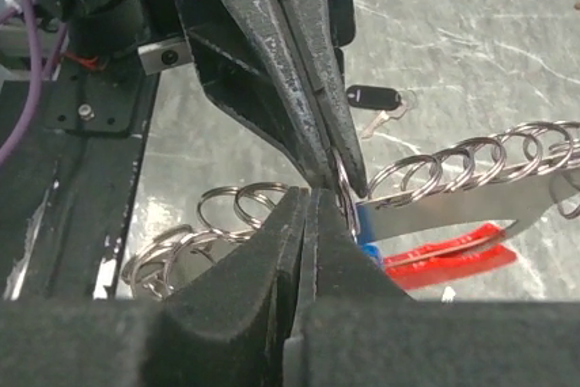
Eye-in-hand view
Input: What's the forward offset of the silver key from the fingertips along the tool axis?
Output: 25.9 centimetres
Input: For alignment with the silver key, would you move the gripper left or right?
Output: right
